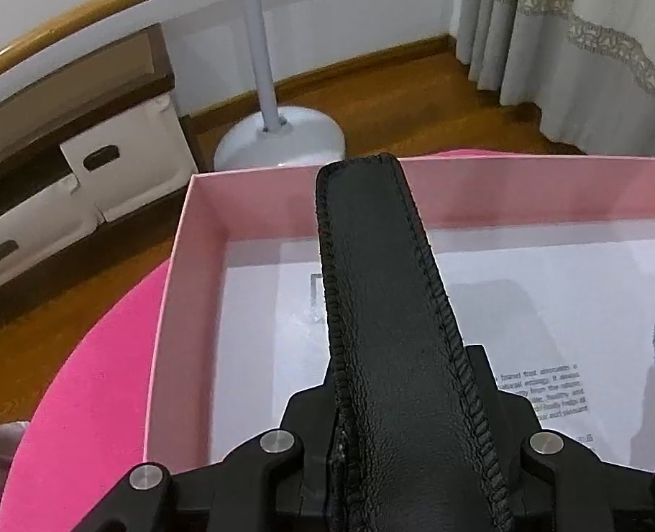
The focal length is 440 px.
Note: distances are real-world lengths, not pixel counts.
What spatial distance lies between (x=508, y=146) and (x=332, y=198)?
3.855ft

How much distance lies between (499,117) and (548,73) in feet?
0.678

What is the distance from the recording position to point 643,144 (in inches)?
35.53

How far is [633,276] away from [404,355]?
18.8 cm

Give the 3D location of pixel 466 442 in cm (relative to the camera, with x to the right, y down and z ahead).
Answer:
(2.4, 3.2, 7.3)

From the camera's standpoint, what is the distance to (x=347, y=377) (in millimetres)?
91

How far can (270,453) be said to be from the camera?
0.078 meters

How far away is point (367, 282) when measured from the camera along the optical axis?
107mm

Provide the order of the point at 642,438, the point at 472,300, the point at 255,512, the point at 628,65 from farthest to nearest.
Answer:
the point at 628,65 → the point at 472,300 → the point at 642,438 → the point at 255,512

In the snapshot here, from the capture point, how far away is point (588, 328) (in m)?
0.191

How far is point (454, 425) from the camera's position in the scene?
3.00 inches

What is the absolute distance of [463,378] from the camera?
0.083 m

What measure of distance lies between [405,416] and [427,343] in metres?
0.018

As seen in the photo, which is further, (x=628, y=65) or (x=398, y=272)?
(x=628, y=65)

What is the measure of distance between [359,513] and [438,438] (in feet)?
0.065

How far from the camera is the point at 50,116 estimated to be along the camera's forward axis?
82.9 centimetres

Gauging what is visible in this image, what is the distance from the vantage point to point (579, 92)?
992 millimetres

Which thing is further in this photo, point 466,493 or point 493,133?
point 493,133

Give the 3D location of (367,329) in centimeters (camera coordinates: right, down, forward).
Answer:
(0.8, 1.4, 9.8)

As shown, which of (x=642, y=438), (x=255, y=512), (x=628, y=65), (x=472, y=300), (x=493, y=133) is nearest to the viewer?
(x=255, y=512)

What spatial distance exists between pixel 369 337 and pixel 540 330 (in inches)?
5.35

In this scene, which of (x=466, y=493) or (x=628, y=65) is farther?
(x=628, y=65)

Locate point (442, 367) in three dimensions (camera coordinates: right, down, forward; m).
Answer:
(0.023, 0.021, 0.086)
